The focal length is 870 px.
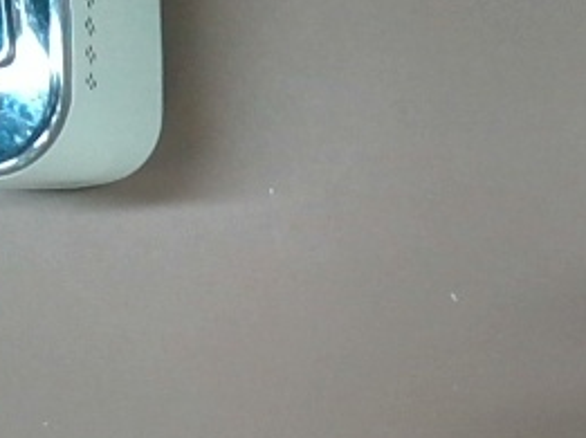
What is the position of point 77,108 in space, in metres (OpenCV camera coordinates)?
(-0.101, -0.050, 0.442)

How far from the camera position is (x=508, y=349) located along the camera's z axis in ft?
1.857

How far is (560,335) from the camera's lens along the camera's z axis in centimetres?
56.1

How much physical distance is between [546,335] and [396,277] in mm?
108

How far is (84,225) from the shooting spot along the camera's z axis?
60.3 centimetres

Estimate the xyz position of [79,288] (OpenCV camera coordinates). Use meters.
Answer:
(-0.141, 0.048, 0.605)

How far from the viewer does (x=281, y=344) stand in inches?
23.10

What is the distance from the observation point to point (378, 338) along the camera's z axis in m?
0.578

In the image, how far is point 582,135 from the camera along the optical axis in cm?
55.8

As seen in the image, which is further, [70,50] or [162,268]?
[162,268]

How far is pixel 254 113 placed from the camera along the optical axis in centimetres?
58.6

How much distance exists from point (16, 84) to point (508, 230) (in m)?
0.306

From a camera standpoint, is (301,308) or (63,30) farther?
(301,308)

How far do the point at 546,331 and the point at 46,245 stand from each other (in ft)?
1.112

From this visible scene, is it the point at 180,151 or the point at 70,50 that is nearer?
the point at 70,50

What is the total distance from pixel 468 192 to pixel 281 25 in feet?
0.522

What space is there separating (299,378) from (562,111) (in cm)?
24.6

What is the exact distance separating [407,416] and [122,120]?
0.855 feet

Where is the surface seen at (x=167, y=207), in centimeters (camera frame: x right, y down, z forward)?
(-8.1, -0.6, 59.6)

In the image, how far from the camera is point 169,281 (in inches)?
23.48

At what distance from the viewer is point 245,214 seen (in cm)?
58.8
